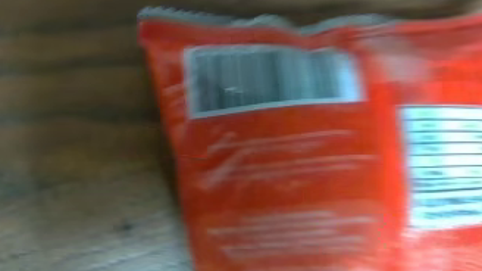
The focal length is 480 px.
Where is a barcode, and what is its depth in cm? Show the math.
Pixel: (244, 77)
Edges: (187, 82), (354, 66)
Apparent span = sqrt((354 - 187)**2 + (82 - 66)**2) = 168 px
True span ~ 4.5 cm
Depth = focal length * true span / apparent span = 480 * 4.5 / 168 = 12.9 cm
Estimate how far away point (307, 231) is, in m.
0.120
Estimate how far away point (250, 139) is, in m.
0.124
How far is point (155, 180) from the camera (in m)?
0.146
